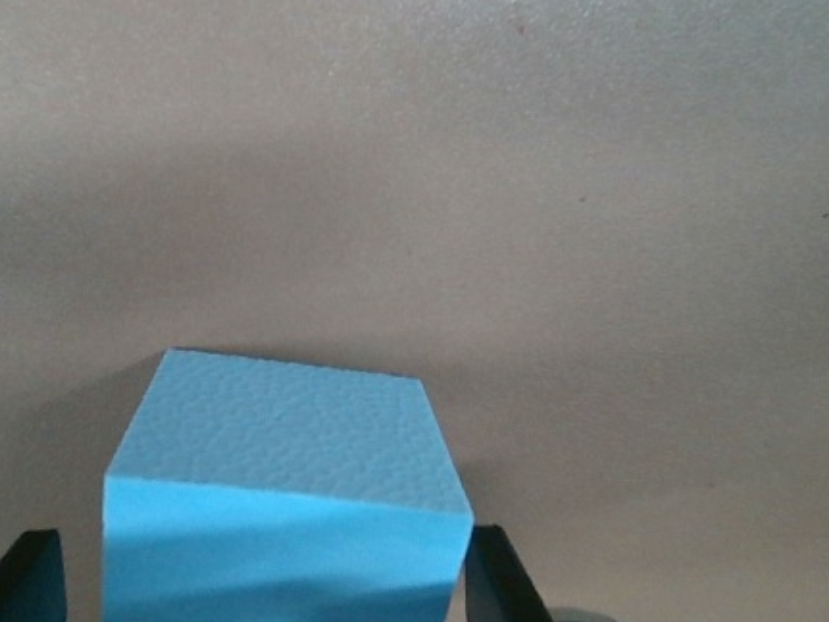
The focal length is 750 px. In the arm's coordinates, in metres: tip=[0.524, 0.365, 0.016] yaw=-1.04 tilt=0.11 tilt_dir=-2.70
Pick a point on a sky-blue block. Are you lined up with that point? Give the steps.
Sky-blue block: at (272, 563)
Where the gripper would land: (265, 547)
Error right in the image ~ 0.004 m
Error up in the image ~ 0.022 m, after correcting for the viewing angle (in raw pixels, the point is below the landing spot)
Image right, in the arm's axes = (cos(yaw), sin(yaw)) = (cos(-1.04), sin(-1.04)) = (0.506, -0.862)
Image up, in the arm's axes = (-sin(yaw), cos(yaw)) = (0.862, 0.506)
Move = error right * image right + error up * image up = 0.004 * (0.506, -0.862) + 0.022 * (0.862, 0.506) = (0.021, 0.008) m
New position = tip + move = (0.524, 0.365) + (0.021, 0.008) = (0.545, 0.373) m
Distance to move = sqrt(0.021**2 + 0.008**2) = 0.022 m
Lined up (within 0.02 m)? 0.022 >= 0.02, so no
